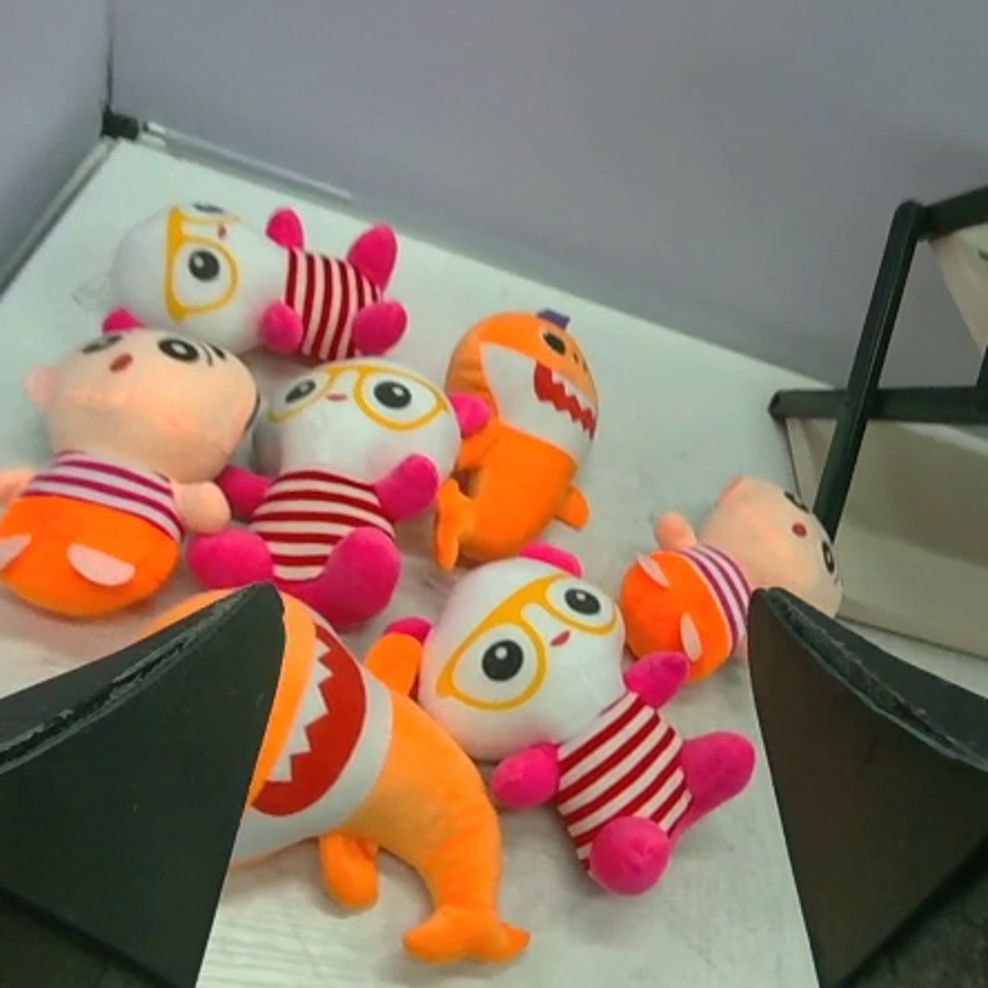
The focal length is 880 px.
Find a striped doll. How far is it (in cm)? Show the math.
Pixel: (236, 285)
Opposite edges: (113, 263), (383, 295)
Size in pixels = √((383 - 113)² + (295 - 263)²) = 272 px
Actual size ≈ 17.7 cm
Depth = focal length × actual size / size in pixels = 880 × 17.7 / 272 = 57.3 cm
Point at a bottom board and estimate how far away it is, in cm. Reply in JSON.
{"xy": [980, 552], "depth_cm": 76.0}
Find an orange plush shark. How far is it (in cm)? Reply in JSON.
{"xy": [519, 359], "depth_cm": 58.6}
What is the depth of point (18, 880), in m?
0.075
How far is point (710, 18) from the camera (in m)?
0.679
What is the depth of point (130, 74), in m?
0.730
